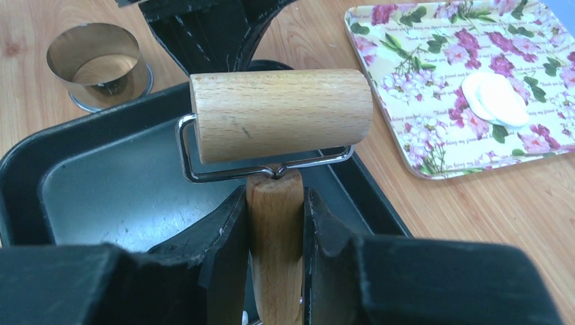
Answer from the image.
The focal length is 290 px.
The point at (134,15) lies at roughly 29.5 cm from the camera.
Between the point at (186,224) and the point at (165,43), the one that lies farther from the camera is the point at (186,224).
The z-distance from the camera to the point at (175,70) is 27.5 cm.
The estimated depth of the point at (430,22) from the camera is 35.5 cm.
